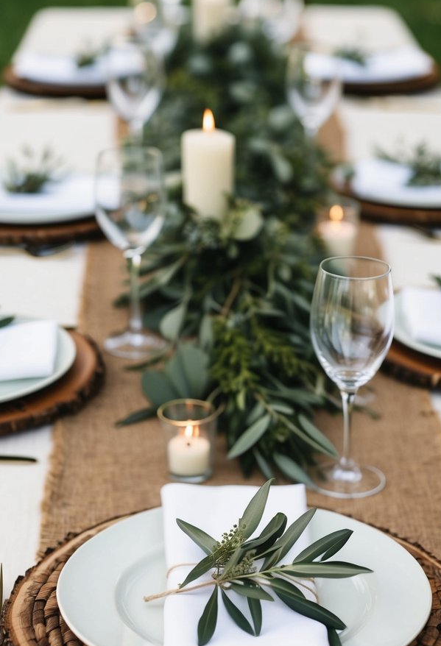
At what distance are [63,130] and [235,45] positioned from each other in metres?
0.52

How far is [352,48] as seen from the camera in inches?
108

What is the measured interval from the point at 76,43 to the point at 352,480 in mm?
2232

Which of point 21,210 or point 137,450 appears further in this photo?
point 21,210

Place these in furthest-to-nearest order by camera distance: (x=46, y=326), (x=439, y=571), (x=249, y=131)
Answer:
(x=249, y=131) > (x=46, y=326) > (x=439, y=571)

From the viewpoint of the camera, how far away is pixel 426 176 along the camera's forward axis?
1.90 meters

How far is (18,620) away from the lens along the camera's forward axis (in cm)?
84

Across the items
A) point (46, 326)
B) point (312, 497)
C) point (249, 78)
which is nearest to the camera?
point (312, 497)

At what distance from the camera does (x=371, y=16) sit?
11.4 ft

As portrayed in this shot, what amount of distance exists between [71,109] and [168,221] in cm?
105

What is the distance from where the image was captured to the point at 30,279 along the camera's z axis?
161cm

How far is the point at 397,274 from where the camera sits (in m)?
1.65

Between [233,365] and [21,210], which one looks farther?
[21,210]

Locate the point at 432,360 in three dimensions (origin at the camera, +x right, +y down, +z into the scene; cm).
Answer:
(26, 5, 133)

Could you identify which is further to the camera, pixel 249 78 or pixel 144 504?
pixel 249 78

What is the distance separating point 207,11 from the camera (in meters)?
2.72

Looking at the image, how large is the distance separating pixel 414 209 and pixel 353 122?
2.08 ft

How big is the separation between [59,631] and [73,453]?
0.35m

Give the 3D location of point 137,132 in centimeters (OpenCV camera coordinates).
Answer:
(-17, -38, 217)

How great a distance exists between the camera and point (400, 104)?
255 cm

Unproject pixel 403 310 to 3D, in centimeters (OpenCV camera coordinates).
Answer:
(24, -2, 141)

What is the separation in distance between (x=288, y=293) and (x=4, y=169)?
78cm

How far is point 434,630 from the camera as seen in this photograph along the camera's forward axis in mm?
837
